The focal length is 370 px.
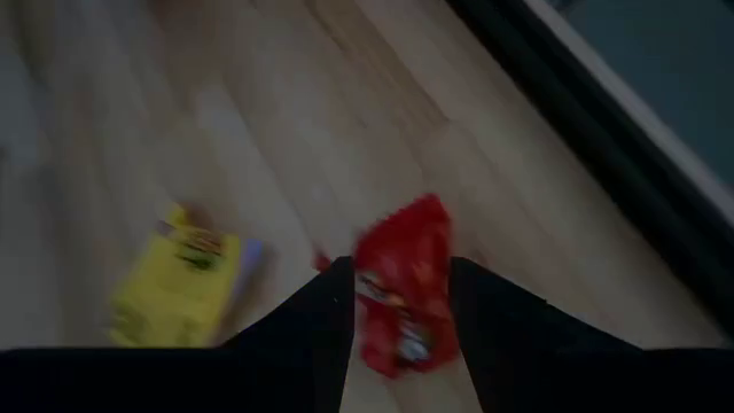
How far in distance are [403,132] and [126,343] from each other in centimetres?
17.7

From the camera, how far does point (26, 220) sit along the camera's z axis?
227 mm

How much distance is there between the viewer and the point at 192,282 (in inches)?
7.20

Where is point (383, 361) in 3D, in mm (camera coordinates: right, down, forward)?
(6, 66, 161)

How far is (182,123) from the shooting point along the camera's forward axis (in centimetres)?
22.4

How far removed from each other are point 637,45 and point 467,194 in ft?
0.384

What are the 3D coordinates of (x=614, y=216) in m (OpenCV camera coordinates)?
(0.110, 0.004, 0.167)

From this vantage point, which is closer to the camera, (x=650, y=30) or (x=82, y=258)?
(x=650, y=30)

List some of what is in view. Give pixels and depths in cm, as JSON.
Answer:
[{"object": "yellow packet", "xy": [185, 281], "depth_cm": 18.4}, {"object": "red packet", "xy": [401, 291], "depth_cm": 14.4}]

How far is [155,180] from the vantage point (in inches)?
8.54

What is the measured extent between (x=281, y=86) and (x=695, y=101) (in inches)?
8.32

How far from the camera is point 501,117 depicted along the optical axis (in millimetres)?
188

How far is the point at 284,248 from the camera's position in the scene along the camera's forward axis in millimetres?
191

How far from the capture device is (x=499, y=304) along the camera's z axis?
75mm

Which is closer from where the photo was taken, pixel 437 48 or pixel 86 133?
pixel 437 48

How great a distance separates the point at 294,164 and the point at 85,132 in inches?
5.81

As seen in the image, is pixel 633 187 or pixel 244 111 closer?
pixel 633 187

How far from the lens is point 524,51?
18.4 centimetres
